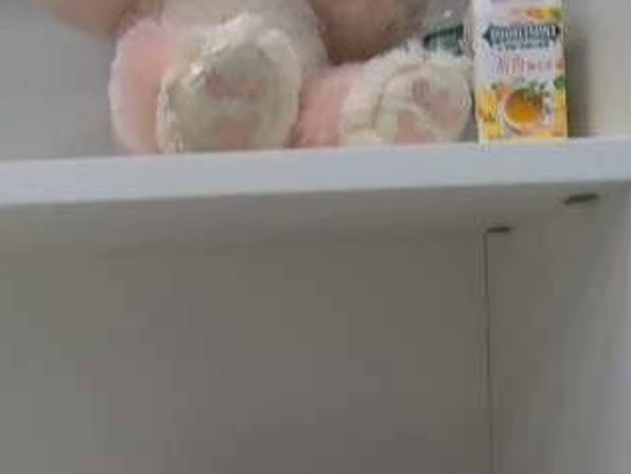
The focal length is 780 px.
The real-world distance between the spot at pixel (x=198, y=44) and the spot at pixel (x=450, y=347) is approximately 0.306 m.
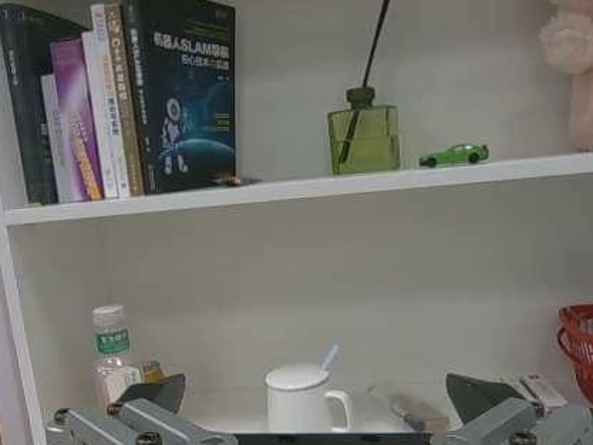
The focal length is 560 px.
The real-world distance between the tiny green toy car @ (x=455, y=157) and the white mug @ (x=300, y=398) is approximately 0.137 m.
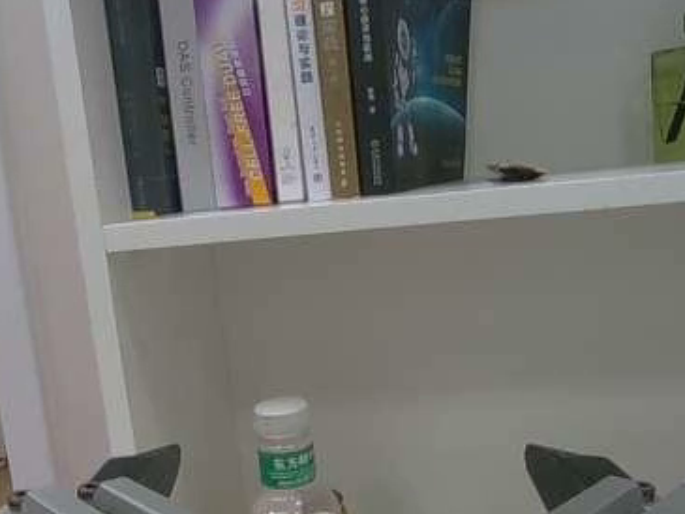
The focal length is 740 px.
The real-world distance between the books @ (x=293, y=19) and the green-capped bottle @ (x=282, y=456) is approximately 0.294 m.
